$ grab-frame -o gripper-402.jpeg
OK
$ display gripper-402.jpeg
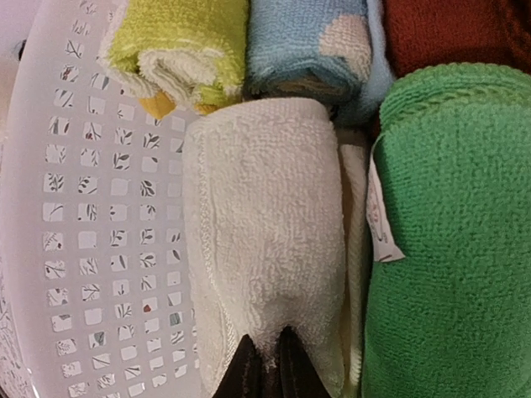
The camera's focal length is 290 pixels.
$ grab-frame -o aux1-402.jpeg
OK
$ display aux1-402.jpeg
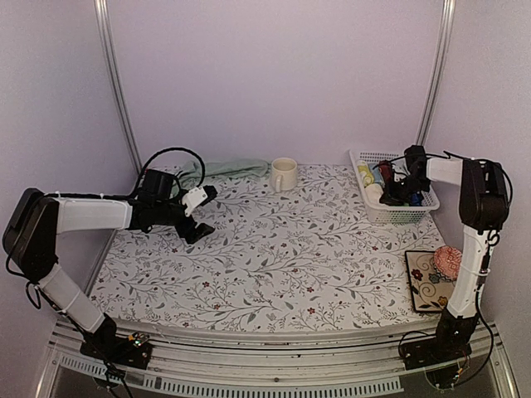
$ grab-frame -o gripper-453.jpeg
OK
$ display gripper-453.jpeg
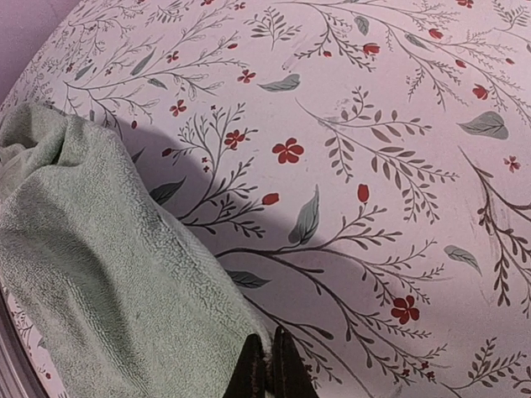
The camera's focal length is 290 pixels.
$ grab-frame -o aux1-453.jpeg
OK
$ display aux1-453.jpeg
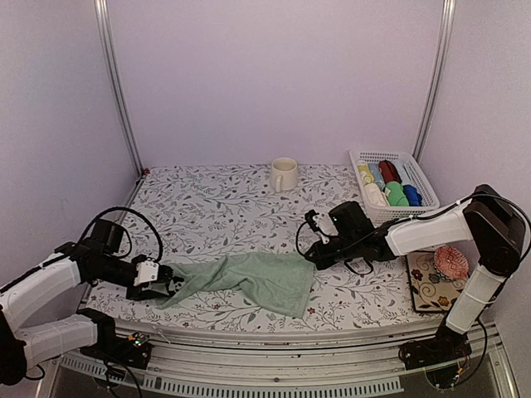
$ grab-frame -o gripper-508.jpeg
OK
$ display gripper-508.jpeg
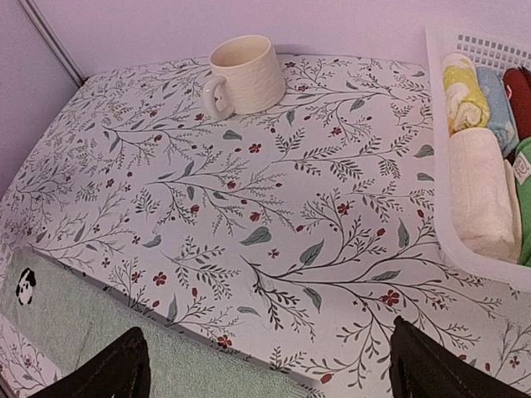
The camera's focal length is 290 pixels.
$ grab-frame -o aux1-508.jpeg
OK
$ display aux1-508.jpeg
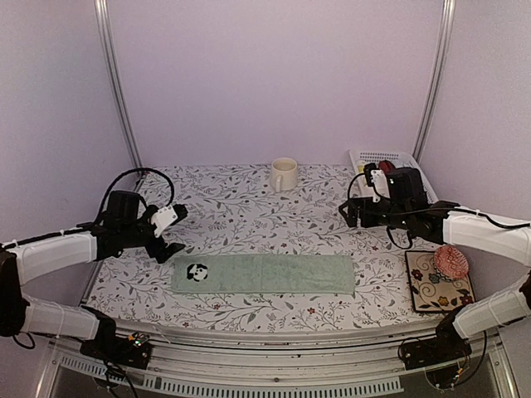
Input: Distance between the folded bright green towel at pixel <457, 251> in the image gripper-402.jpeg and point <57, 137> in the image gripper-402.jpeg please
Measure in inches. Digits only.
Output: 4.8
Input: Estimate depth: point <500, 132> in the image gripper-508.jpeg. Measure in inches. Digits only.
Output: 9.4
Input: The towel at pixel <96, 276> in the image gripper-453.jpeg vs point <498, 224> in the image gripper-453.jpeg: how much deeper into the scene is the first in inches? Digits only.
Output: 1.8
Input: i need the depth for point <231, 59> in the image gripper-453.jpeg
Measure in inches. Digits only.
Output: 7.7
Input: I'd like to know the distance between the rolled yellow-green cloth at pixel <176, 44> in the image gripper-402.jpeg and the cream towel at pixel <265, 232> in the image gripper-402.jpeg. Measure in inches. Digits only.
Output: 2.4
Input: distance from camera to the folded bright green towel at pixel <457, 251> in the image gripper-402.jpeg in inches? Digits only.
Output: 2.0
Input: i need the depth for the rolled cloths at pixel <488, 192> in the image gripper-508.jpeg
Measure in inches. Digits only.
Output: 7.9
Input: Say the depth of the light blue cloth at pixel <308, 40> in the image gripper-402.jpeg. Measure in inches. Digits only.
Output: 3.0
